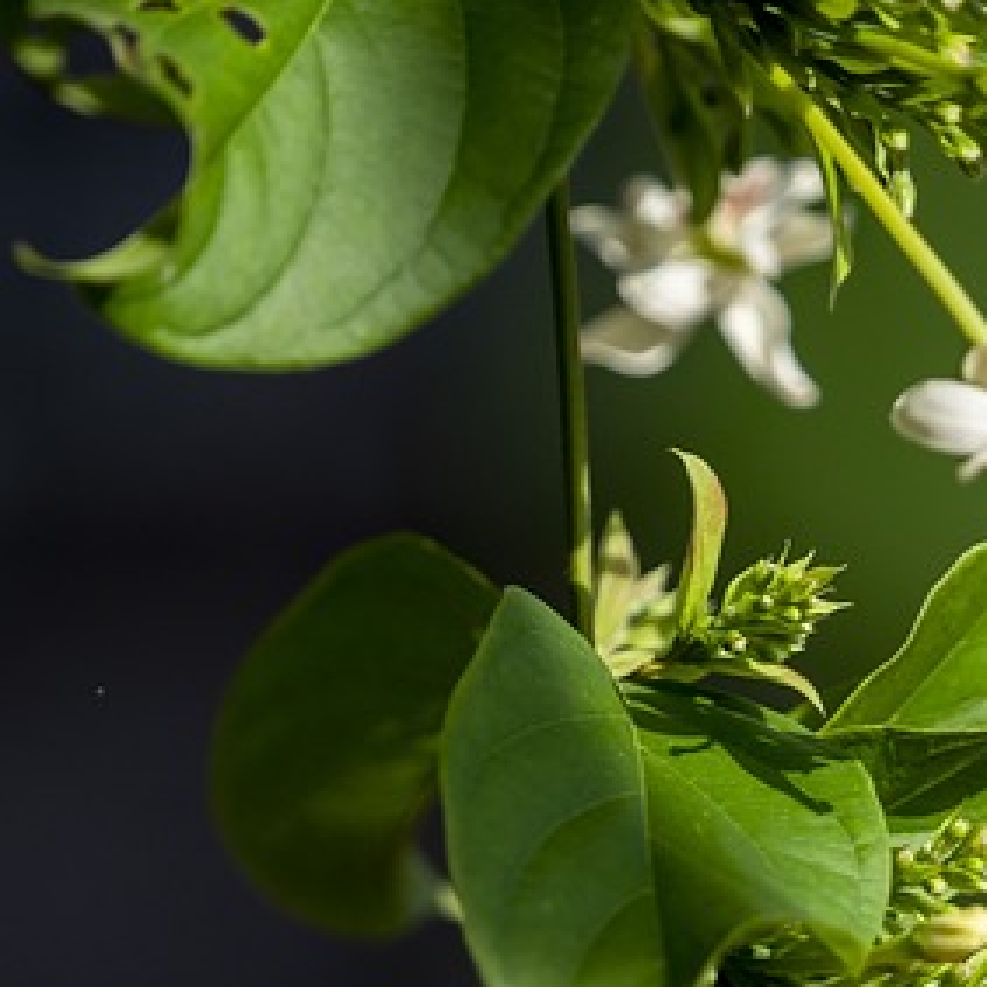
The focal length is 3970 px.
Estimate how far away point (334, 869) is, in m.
0.43
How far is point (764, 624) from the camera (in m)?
0.42
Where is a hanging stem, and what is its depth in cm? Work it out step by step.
Location: (572, 407)
Endpoints: (558, 187), (586, 635)
Span in pixels = sqrt((586 - 558)^2 + (635 - 187)^2) = 449 px
Actual span: about 4.6 cm
Distance from the camera = focal length * actual span / span in pixels = 3970 * 4.6 / 449 = 40.7 cm
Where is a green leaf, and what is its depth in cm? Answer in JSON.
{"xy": [561, 862], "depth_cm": 36.5}
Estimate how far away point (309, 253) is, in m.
0.35
